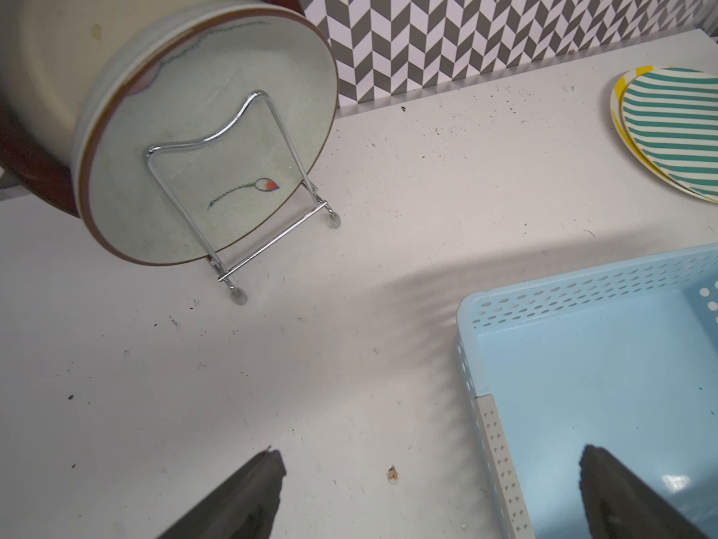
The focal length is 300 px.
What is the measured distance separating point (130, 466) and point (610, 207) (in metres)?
0.546

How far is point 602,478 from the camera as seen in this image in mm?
69

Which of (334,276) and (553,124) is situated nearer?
(334,276)

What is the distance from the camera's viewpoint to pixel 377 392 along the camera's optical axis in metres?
0.268

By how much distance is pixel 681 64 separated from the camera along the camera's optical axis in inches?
18.05

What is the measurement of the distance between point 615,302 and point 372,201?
0.282m

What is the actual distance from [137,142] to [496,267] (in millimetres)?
303

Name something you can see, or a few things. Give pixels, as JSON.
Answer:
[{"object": "bent chrome wire rack", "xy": [269, 238]}, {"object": "larger cream dish", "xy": [46, 69]}]

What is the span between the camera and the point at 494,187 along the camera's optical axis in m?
0.361

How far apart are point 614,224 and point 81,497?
1.855 feet

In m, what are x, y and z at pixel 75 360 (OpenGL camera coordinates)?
(-0.243, -0.075, -0.299)

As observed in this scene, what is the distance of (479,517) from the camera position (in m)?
0.221

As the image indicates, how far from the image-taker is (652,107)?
1.332ft

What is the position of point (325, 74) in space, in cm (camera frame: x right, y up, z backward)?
(-2.1, 12.6, -22.1)

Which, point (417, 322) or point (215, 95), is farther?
point (417, 322)

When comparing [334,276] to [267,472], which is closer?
[267,472]

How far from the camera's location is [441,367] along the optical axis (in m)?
0.272

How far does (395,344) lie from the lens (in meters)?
0.285
